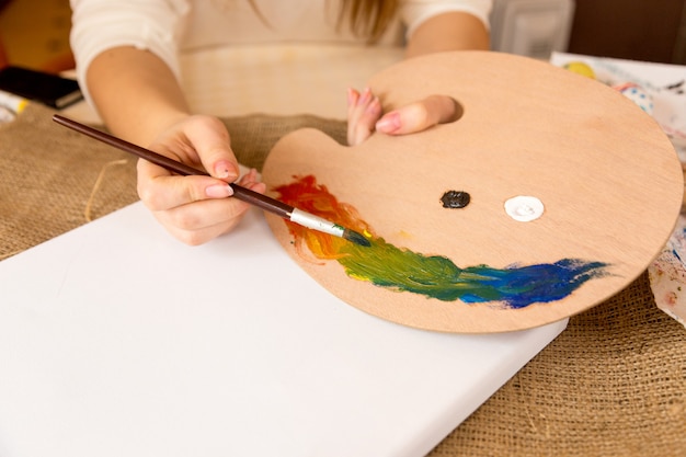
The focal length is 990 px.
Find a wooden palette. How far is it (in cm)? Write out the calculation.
Location: (496, 163)
Opposite edges: (276, 196), (681, 186)
Span in the image = sqrt((681 - 276)^2 + (196 - 186)^2) = 405 px
Real span: about 30.6 cm
Distance from the camera = focal length * real span / span in the image = 990 * 30.6 / 405 = 74.8 cm
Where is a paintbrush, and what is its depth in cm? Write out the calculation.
Location: (237, 189)
Opposite edges: (53, 116), (368, 243)
Span in the image = sqrt((368 - 53)^2 + (243 - 116)^2) = 340 px
Real span: about 25.4 cm
Distance from the camera = focal length * real span / span in the image = 990 * 25.4 / 340 = 74.0 cm
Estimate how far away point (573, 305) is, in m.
0.671
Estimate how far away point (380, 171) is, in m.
0.804
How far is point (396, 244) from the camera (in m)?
0.744
